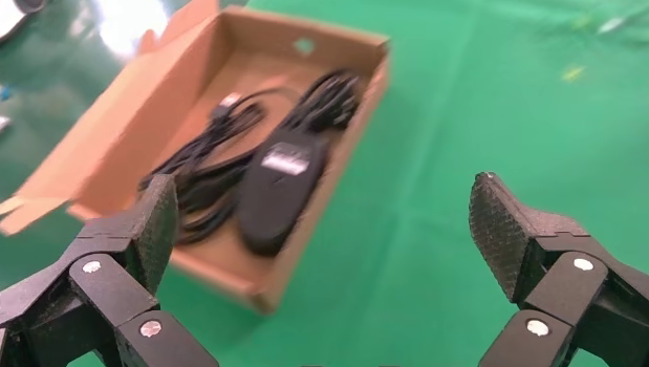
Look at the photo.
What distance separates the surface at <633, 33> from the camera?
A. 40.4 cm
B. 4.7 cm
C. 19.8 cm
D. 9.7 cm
A. 40.4 cm
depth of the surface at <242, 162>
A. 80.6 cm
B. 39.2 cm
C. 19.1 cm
B. 39.2 cm
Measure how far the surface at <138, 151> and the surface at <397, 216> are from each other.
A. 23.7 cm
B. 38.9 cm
A. 23.7 cm
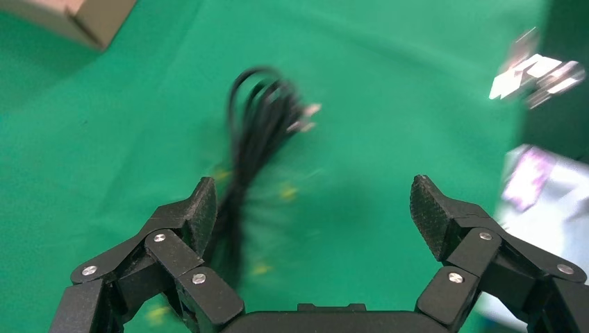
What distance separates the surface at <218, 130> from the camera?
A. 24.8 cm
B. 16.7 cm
A. 24.8 cm
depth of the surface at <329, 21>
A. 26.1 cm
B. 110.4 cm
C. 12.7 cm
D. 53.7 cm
A. 26.1 cm
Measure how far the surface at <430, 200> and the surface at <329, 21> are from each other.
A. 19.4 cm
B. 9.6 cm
A. 19.4 cm
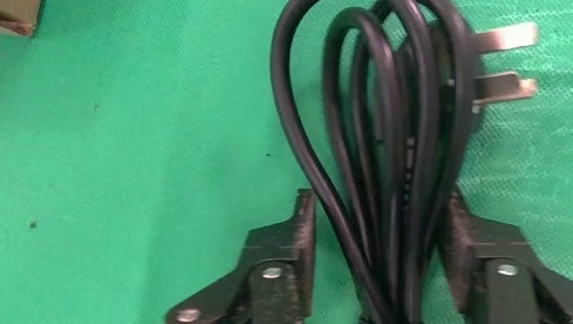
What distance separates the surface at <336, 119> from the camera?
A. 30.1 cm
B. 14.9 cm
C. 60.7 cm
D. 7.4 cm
B. 14.9 cm
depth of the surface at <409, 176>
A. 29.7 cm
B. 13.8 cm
B. 13.8 cm
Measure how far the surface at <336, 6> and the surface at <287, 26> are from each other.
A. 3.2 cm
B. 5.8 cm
A. 3.2 cm
